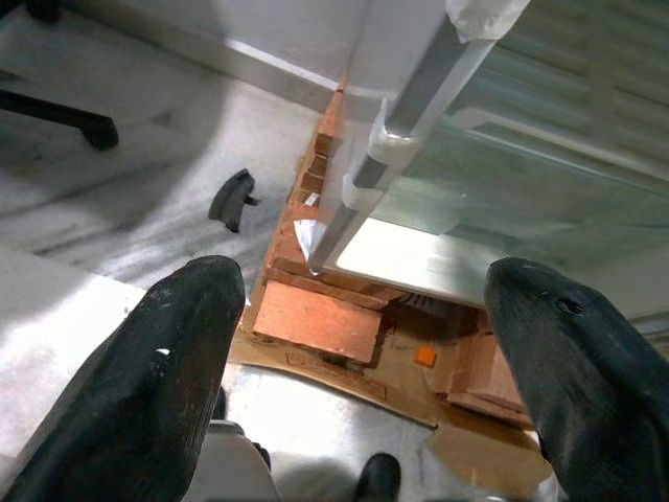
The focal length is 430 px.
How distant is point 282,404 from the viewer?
2.322ft

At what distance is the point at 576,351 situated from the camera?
6.5 cm

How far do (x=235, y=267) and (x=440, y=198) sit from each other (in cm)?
44.8

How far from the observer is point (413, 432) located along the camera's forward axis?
0.74m

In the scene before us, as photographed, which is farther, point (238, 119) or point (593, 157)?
point (238, 119)

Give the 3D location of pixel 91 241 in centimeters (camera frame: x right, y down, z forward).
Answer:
(-43.3, -1.6, 73.4)

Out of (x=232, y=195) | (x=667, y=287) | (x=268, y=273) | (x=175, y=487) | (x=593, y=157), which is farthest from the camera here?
(x=232, y=195)

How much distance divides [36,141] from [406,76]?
0.84 meters

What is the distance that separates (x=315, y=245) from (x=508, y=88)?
0.27 m

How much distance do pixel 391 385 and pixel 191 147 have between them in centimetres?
59.0

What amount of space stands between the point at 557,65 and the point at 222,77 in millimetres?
690

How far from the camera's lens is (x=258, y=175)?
83.5cm

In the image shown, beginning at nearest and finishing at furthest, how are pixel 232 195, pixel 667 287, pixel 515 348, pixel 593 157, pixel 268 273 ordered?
pixel 515 348 < pixel 593 157 < pixel 667 287 < pixel 268 273 < pixel 232 195

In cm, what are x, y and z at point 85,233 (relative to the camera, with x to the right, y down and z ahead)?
(-44.7, -2.9, 73.8)

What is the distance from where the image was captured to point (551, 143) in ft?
1.24

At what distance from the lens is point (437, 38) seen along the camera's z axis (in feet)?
0.68

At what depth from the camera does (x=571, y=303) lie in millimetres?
71

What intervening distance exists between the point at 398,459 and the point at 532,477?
0.24 m

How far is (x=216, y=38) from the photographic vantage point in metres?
0.82

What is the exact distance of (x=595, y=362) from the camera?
61mm

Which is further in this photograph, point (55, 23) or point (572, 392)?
point (55, 23)

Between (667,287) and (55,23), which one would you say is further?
(55,23)

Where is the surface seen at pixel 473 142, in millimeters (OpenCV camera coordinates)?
(129, -102, 399)
